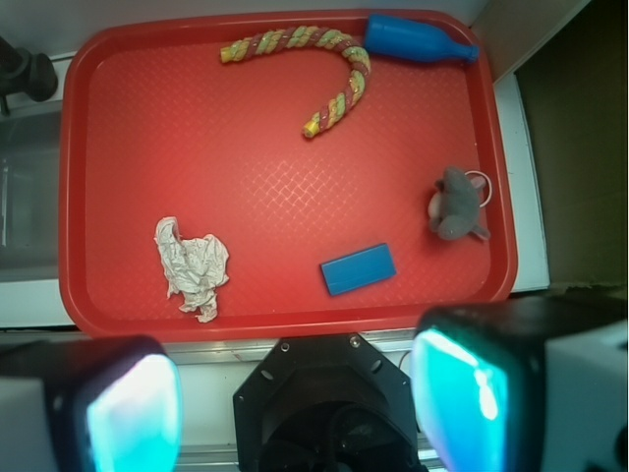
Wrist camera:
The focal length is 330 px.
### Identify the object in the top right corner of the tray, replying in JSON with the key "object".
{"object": "blue bottle"}

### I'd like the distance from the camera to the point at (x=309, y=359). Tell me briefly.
25.9 cm or so.

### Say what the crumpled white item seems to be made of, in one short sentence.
It seems to be made of paper.

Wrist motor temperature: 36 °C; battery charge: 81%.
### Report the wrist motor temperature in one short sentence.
The wrist motor temperature is 36 °C.

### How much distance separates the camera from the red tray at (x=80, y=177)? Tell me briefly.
I'd say 28.1 cm.

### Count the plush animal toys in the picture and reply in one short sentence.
There is one plush animal toy.

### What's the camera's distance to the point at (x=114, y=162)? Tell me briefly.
I'd estimate 28.8 cm.

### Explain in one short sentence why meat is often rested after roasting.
Resting helps the meat keep its juices when it is cut.

